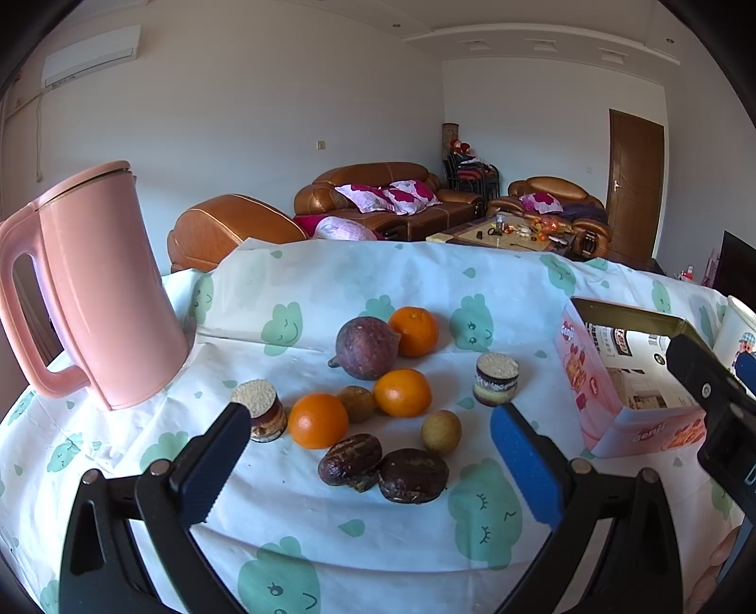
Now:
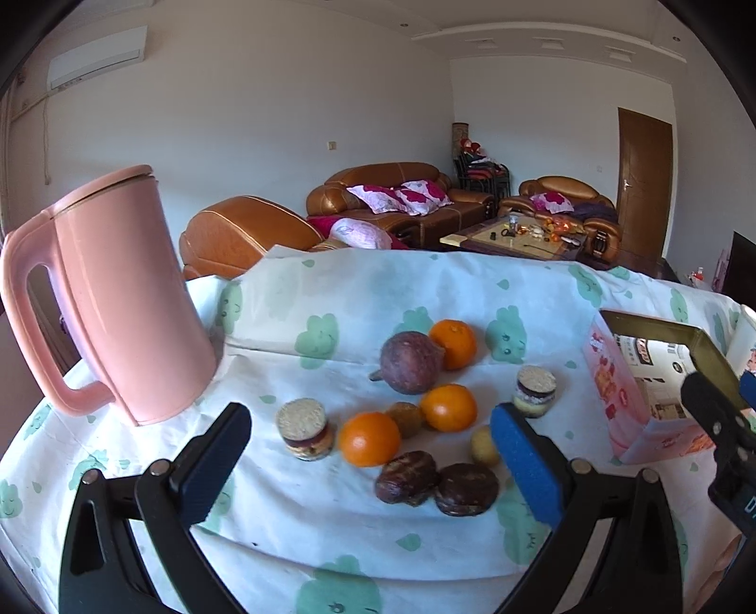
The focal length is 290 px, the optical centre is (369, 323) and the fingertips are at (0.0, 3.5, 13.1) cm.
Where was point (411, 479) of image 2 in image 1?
[350, 459]
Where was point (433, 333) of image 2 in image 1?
[393, 320]
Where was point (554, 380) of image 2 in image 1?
[516, 367]
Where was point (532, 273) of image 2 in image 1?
[500, 262]
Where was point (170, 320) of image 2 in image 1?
[146, 313]
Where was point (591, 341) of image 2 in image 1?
[562, 330]
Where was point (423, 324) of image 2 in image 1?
[385, 312]
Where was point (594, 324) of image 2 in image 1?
[565, 312]
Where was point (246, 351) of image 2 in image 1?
[215, 339]
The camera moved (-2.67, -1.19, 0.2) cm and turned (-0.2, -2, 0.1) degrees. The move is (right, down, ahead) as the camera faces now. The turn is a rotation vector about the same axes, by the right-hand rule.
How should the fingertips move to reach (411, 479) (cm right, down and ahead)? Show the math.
Match in image 1: (350, 459)
Lens distortion: too large to triangulate
Estimated depth ≈ 13.3 cm
Right of the camera ≈ 2.2 cm
Down from the camera ≈ 8.1 cm
From the fingertips = (right, down, depth) - fingertips = (2.2, 8.1, 13.3) - (0.0, 3.5, 13.1) = (2.2, 4.6, 0.2) cm
Would the fingertips close on that exact spot? no
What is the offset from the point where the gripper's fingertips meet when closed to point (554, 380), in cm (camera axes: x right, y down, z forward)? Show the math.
Match in image 1: (516, 367)
Lens distortion: too large to triangulate
Estimated depth ≈ 18.5 cm
Right of the camera ≈ 14.0 cm
Down from the camera ≈ 4.4 cm
From the fingertips = (right, down, depth) - fingertips = (14.0, 4.4, 18.5) - (0.0, 3.5, 13.1) = (14.0, 0.9, 5.4) cm
Would the fingertips close on that exact spot? no
